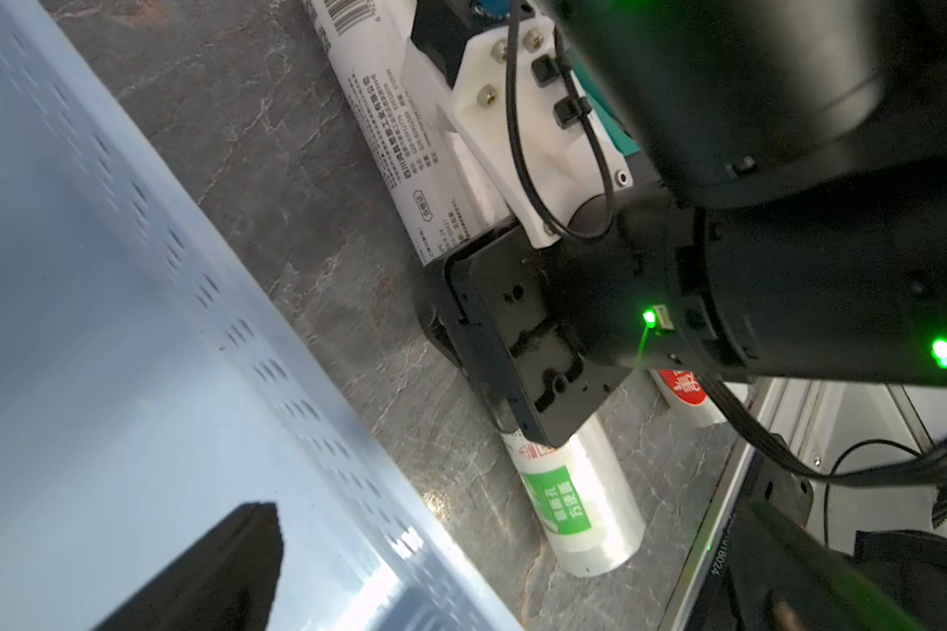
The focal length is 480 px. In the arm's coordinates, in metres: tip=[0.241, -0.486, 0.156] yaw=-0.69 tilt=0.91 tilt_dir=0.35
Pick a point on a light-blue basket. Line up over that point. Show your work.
Light-blue basket: at (65, 385)
Going straight down, the gripper lands at: (395, 489)
Gap right in the image ≈ -0.090 m
Gap up in the image ≈ 0.028 m
Image right, in the arm's axes = (cos(yaw), sin(yaw)) = (cos(-0.69), sin(-0.69)) = (0.771, -0.637)
Image up, in the arm's axes = (-sin(yaw), cos(yaw)) = (0.637, 0.771)
Move = gap right × image right + gap up × image up = -0.090 × (0.771, -0.637) + 0.028 × (0.637, 0.771) = (-0.052, 0.079) m
New position = tip + move = (0.241, -0.486) + (-0.052, 0.079) = (0.189, -0.407) m
Length of the move = √((-0.052)² + 0.079²) = 0.095 m
Already lined up (within 0.02 m)? 0.095 ≥ 0.02, so no
